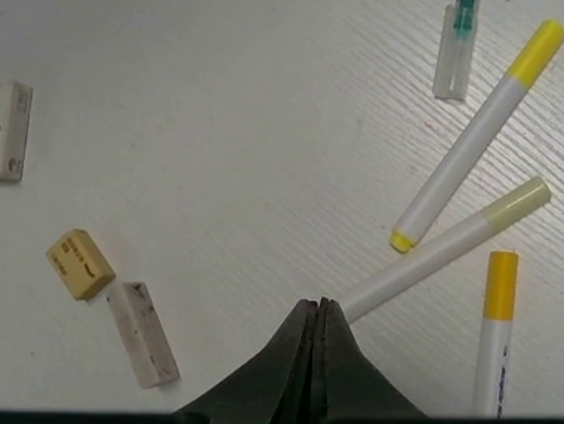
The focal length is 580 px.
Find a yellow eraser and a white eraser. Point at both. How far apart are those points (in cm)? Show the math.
Yellow eraser: at (79, 261), depth ≈ 30.6 cm
White eraser: at (131, 306), depth ≈ 29.2 cm
Gap across the image ≈ 4.0 cm
Depth gap = 30.6 - 29.2 = 1.4 cm
Straight-line distance = sqrt(gap across the image^2 + depth gap^2) = sqrt(4.0^2 + 1.4^2) = 4.2 cm
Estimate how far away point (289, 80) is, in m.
0.294
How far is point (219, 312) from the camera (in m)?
0.298
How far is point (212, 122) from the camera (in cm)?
30.4
